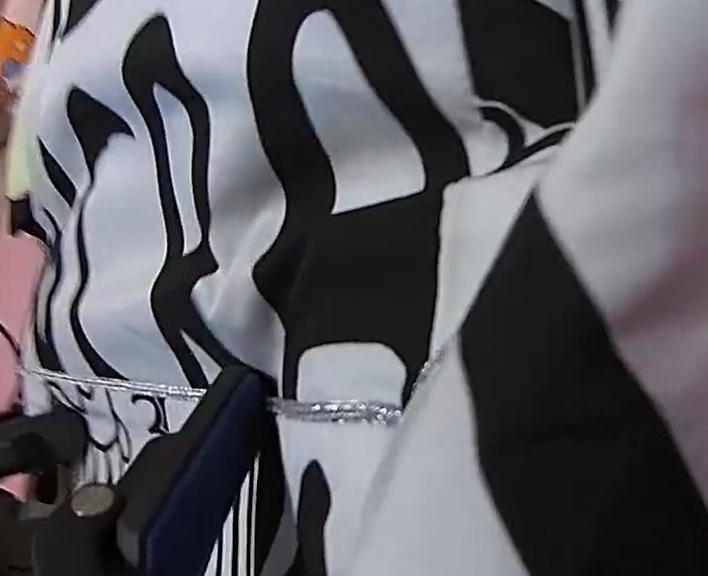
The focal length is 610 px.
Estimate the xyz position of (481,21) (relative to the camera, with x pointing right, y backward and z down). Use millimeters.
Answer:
(21, -95, -45)

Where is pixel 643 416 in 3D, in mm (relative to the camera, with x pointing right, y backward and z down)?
(29, -57, 14)

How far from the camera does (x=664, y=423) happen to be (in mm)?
56

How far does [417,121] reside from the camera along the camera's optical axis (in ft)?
0.339

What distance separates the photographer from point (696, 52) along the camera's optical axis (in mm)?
54

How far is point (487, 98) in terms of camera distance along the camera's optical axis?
0.316 ft

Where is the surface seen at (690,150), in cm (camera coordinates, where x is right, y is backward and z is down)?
(3.4, -5.5, -1.4)

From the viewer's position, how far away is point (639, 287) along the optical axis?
0.056m

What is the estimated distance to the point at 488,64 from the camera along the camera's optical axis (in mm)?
95

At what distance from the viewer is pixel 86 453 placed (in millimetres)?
231

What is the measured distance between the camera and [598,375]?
57 millimetres

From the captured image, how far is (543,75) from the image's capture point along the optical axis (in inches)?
3.66
